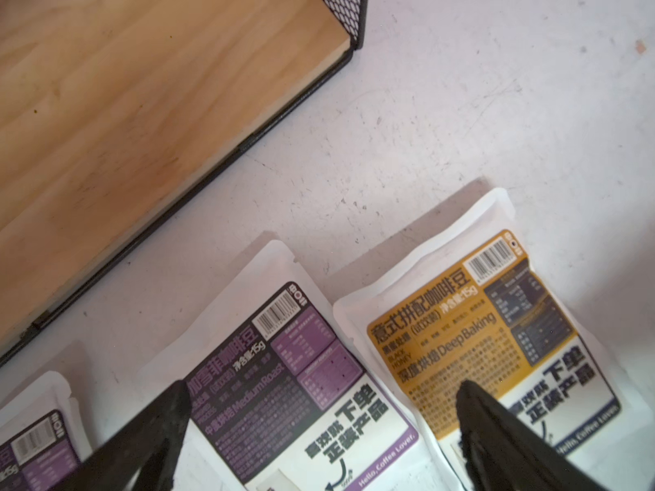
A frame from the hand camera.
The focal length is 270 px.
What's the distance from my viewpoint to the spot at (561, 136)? 13.9 centimeters.
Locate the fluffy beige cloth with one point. No fluffy beige cloth visible.
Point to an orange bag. (492, 331)
